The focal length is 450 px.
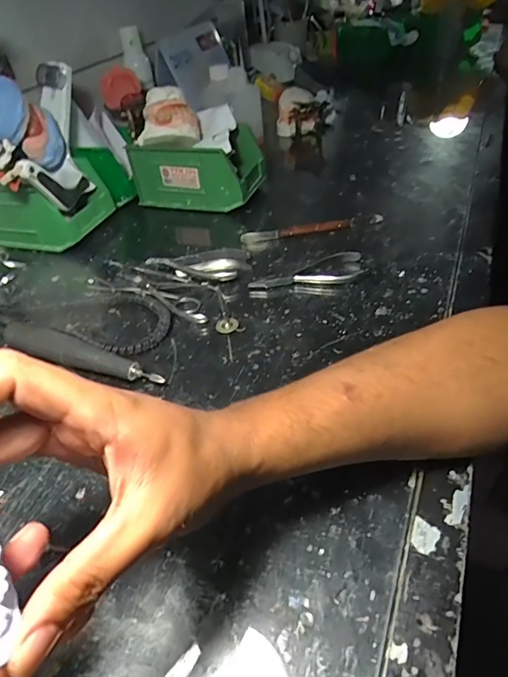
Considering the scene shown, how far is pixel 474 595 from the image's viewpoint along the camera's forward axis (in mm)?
484

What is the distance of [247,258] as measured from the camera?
20.38 inches

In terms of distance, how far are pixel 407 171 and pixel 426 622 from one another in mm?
587

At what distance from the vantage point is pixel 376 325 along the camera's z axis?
42.0 centimetres

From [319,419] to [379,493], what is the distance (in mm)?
91

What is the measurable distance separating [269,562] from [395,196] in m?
0.513

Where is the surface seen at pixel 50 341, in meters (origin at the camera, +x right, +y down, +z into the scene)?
(-0.185, 0.003, 0.412)

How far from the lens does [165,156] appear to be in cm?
61.2

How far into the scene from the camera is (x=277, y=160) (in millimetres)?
890

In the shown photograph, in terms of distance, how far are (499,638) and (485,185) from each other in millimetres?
535

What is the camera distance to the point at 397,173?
0.659m

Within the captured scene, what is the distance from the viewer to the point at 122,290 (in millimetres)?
499

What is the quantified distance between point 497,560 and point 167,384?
1.037 m

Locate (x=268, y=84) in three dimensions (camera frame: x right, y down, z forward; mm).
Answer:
(34, -591, 1049)

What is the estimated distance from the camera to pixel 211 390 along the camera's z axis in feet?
1.253

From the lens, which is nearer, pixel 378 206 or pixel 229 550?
pixel 229 550

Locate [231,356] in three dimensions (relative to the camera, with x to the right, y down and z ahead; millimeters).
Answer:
(-20, 16, 409)

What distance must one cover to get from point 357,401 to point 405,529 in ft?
0.303

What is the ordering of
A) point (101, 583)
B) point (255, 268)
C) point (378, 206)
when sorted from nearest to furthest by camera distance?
point (101, 583), point (255, 268), point (378, 206)

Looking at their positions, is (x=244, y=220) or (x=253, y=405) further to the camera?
(x=244, y=220)

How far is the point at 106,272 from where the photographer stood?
0.541 m

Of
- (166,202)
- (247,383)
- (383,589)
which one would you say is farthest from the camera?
(166,202)

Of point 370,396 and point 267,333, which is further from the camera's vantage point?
point 267,333
